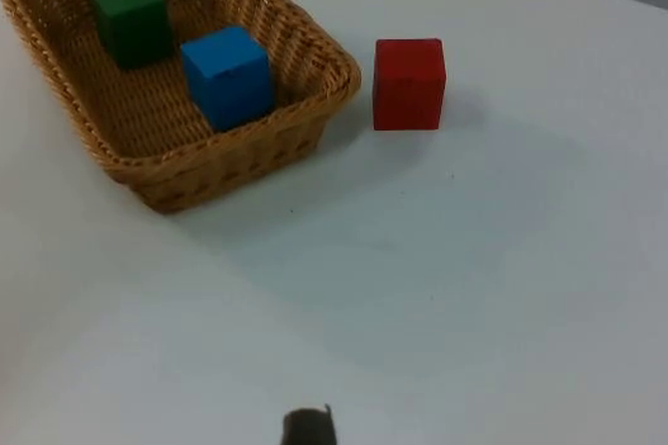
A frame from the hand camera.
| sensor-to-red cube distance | 55.6 centimeters |
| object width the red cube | 5.0 centimeters |
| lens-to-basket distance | 52.7 centimeters |
